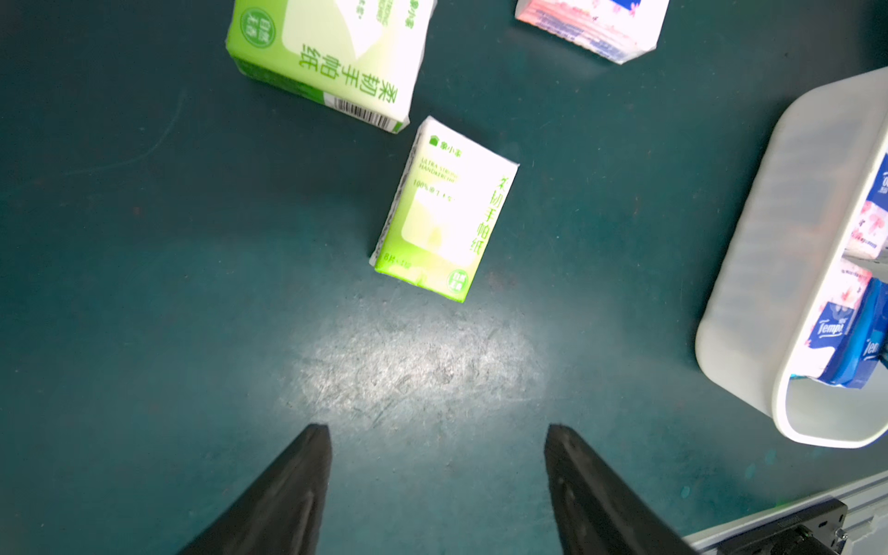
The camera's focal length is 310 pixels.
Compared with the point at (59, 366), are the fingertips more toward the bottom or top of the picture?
The fingertips are closer to the bottom edge than the point at (59, 366).

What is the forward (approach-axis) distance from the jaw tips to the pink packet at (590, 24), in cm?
The pink packet at (590, 24) is 12.9 cm ahead.

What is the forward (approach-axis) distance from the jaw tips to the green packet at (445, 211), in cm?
The green packet at (445, 211) is 8.3 cm ahead.

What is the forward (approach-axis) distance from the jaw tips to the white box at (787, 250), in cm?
The white box at (787, 250) is 11.9 cm ahead.

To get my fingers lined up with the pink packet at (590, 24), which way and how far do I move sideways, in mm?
76 mm right.

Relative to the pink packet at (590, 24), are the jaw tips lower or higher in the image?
The jaw tips are lower in the image.

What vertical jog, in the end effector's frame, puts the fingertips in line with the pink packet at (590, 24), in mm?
Shift 121 mm up.

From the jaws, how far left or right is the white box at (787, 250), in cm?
That's 22.2 cm right.

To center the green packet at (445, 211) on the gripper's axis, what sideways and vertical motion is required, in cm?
Shift 0.2 cm right and 4.4 cm up.

